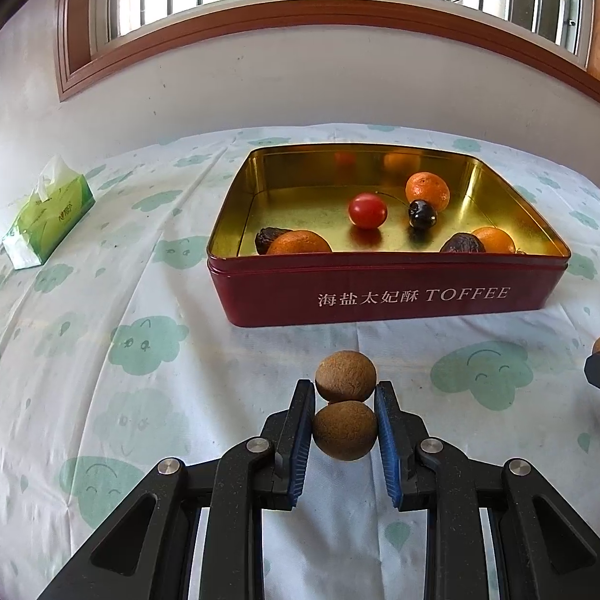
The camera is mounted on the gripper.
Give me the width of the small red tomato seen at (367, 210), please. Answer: I'd say 3.1 centimetres.
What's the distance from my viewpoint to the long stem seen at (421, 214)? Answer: It's about 23.0 centimetres away.
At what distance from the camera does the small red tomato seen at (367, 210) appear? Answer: It's about 22.3 centimetres away.
